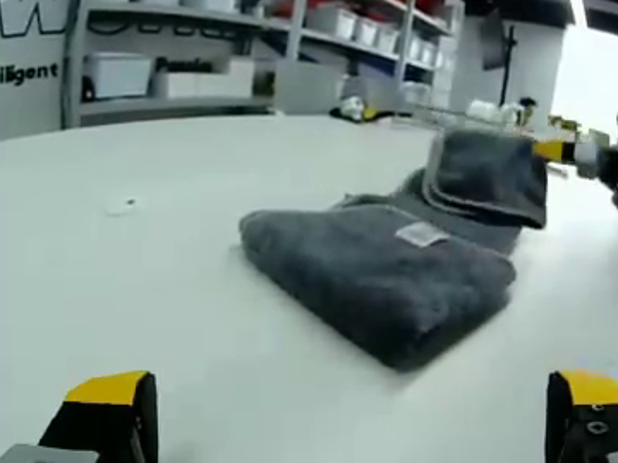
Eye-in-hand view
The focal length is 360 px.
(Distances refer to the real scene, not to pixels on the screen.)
The segment joining point (503, 54) and point (110, 12) has a length of 252 cm.
Point (517, 90) lies at roughly 479 cm from the camera.
Point (47, 220) has a depth from the camera of 30 cm.
When point (503, 54) and point (105, 0) are compared by camera distance, the farther is point (503, 54).
How much farther point (110, 12) is than point (290, 251) from the camera: 155 cm.
In the real scene, point (517, 90) and point (246, 444) are separated by 617 cm, point to point.
The range from the camera to point (246, 444) is 14 cm.
As the crow flies, point (105, 0) to point (47, 220) is 196 cm.
